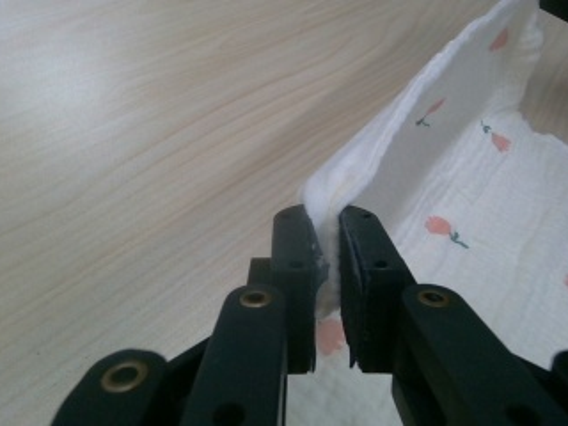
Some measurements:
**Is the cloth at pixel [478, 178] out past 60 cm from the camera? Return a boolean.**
false

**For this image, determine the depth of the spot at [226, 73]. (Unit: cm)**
~26.7 cm

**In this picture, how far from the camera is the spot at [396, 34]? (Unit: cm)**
~34.7 cm

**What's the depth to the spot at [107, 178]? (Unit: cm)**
~19.9 cm

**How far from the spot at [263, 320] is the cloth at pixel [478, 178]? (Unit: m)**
~0.227 m

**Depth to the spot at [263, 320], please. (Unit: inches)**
~2.5 in

